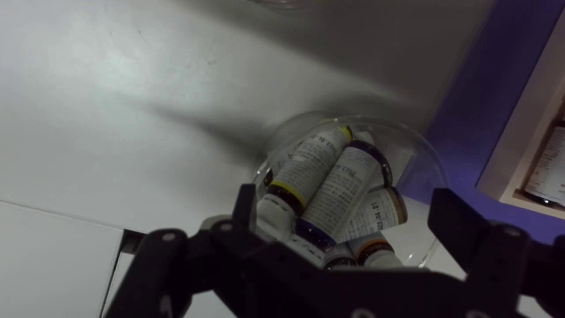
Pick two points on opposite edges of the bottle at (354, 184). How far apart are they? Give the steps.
True size ~ 6.4 cm
Edges: (314, 244), (378, 149)
Apparent size = sqrt((378 - 314)**2 + (244 - 149)**2) = 115 px
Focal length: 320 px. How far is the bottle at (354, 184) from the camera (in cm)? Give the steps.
Distance = focal length * true size / apparent size = 320 * 6.4 / 115 = 17.8 cm
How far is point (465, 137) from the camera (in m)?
0.251
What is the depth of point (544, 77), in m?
0.231
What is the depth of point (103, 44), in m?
0.193
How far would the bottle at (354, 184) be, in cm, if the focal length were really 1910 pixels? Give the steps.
Distance = focal length * true size / apparent size = 1910 * 6.4 / 115 = 106.3 cm
